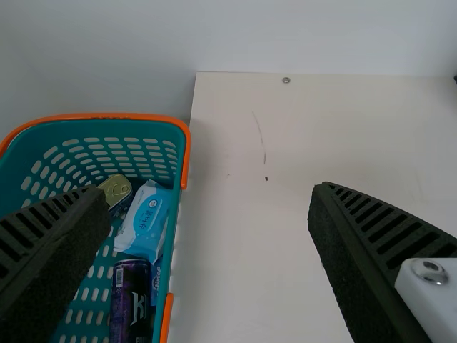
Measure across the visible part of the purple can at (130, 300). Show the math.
Real size ~ 5.9 cm
Edge pixels: (111, 300), (150, 300)
Size in the image = 150 - 111 = 39 px
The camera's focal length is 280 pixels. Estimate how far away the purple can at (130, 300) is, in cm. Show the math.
Depth = focal length * real size / size in the image = 280 * 5.9 / 39 = 42.4 cm
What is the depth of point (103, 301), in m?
0.475
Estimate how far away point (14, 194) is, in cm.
39.5
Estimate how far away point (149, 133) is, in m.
0.451
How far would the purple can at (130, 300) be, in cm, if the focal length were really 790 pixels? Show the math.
Depth = focal length * real size / size in the image = 790 * 5.9 / 39 = 119.5 cm
